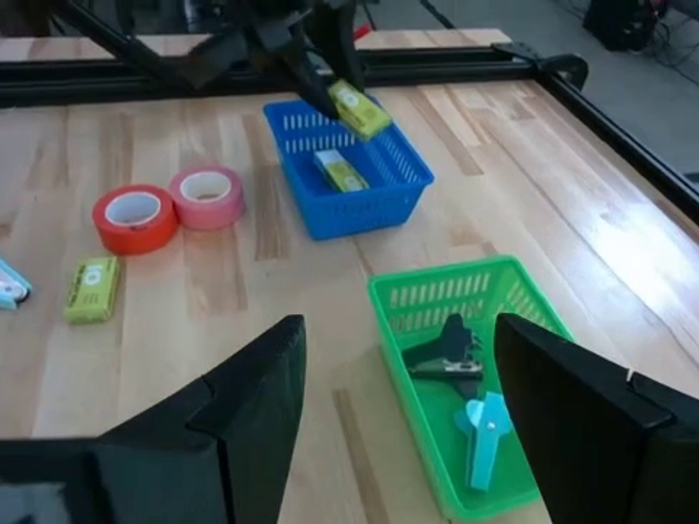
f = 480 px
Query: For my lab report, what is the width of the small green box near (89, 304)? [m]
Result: 0.031 m.
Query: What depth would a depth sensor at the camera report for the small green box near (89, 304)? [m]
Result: 0.328 m.
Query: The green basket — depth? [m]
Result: 0.347 m.
